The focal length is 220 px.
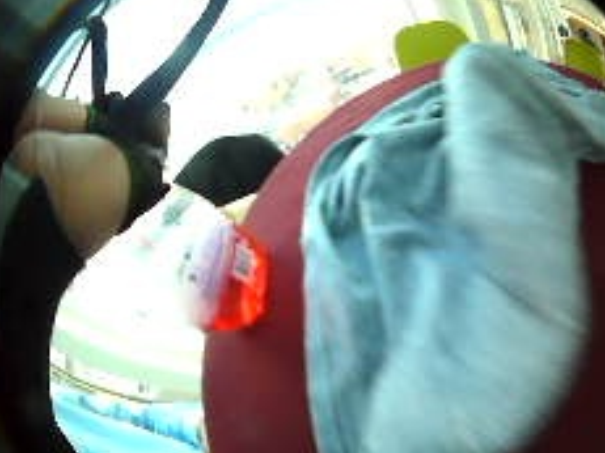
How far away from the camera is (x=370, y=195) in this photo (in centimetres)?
13.4

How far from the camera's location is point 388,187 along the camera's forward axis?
0.435 ft

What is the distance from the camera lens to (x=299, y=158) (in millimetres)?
328

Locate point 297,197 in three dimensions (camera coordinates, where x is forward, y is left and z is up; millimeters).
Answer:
(247, 6, 33)

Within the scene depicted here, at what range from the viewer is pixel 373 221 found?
0.406ft

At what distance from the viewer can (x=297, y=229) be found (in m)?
0.207

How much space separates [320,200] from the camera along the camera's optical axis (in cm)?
17.4

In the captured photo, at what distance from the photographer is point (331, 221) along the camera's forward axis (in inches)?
6.22

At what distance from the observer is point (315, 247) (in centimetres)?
14.4

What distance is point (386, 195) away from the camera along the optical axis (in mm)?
132

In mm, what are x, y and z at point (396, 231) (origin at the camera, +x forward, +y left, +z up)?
(115, -54, -2)
